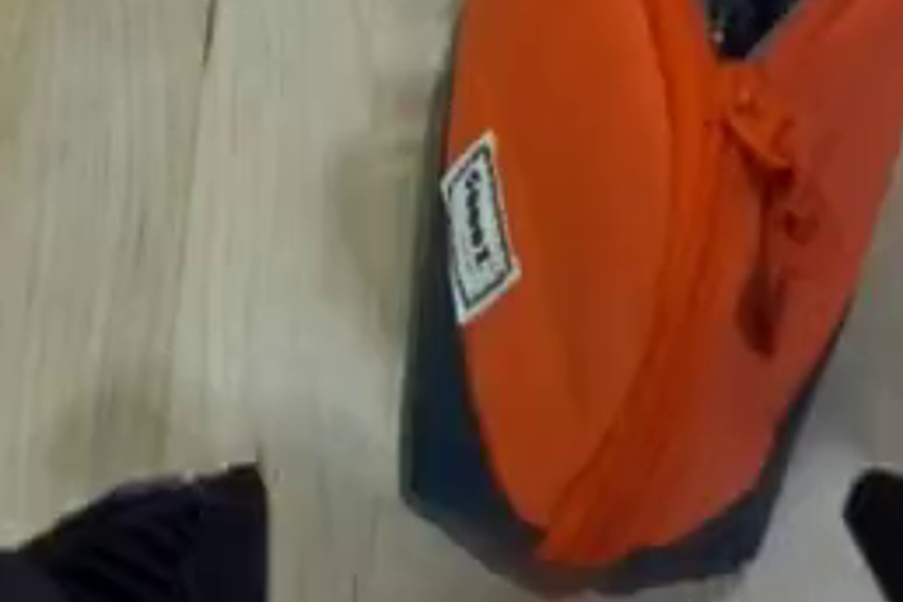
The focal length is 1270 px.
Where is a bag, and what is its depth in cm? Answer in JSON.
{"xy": [698, 12], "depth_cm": 22.1}
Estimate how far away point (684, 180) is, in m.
0.215
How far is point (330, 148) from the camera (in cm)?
33.1
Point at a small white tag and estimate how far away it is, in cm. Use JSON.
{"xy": [481, 250], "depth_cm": 26.6}
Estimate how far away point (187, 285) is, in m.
0.309
